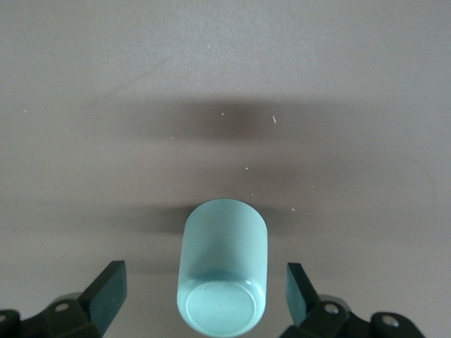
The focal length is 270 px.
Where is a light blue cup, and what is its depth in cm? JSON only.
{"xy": [221, 292], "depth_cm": 15.8}
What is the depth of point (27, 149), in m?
0.223
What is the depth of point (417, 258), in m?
0.246
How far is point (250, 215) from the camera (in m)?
0.225
